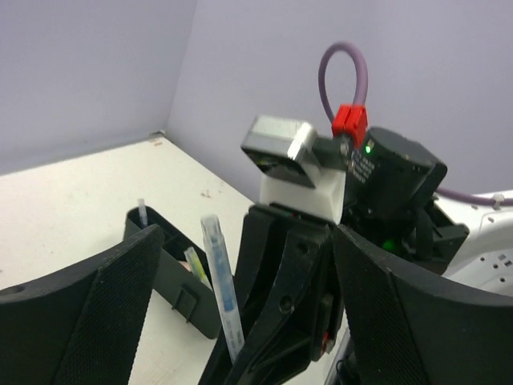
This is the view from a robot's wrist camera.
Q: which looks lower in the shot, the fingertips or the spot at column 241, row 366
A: the spot at column 241, row 366
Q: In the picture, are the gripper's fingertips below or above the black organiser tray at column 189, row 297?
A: above
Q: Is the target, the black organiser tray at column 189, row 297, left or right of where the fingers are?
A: left
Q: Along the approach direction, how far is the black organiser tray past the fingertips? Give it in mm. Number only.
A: 126
